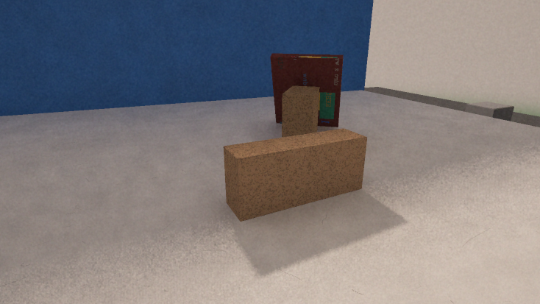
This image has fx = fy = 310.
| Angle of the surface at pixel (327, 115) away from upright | 21 degrees |
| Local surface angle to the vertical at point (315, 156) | 0 degrees |
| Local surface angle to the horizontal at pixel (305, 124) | 90 degrees |
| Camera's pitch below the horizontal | 20 degrees |
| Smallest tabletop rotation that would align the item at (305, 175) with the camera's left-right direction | 26 degrees |
